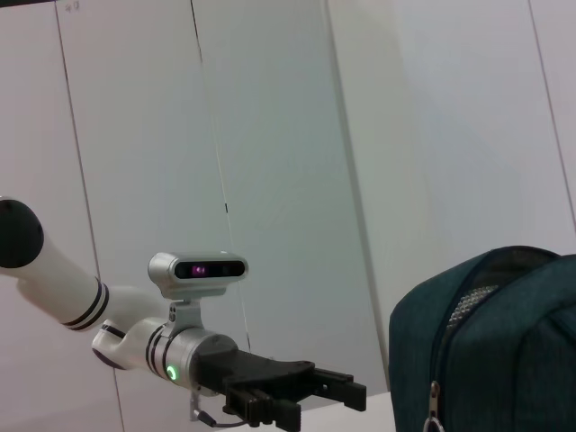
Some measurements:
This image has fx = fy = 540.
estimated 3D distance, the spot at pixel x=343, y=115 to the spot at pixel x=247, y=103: 0.27 m
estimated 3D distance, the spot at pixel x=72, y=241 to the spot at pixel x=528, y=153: 1.20 m
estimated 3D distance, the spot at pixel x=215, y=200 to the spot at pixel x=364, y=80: 0.52 m
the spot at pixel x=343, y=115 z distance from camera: 1.48 m
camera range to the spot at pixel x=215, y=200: 1.51 m
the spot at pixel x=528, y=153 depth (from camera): 0.77 m
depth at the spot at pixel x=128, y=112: 1.52 m
